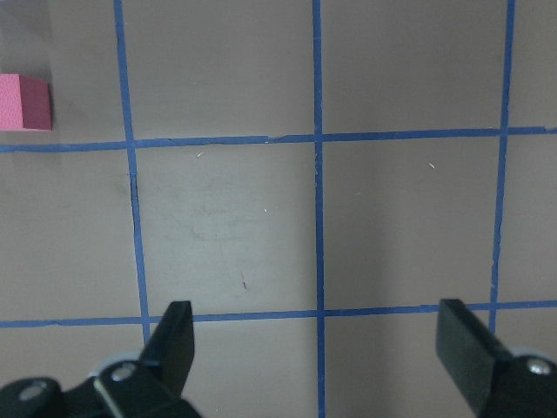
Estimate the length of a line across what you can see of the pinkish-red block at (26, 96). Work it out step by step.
Actual span ≈ 6.1 cm
Edges: (26, 76), (26, 130)
Apparent span = 130 - 76 = 54 px
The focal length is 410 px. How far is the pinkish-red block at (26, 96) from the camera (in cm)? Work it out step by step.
Distance = focal length · actual span / apparent span = 410 · 6.1 / 54 = 46.3 cm
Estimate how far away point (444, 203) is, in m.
0.542
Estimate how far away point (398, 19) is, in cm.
50.1
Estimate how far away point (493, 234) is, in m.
0.551
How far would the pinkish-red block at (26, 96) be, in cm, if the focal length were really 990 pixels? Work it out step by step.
Distance = focal length · actual span / apparent span = 990 · 6.1 / 54 = 111.8 cm
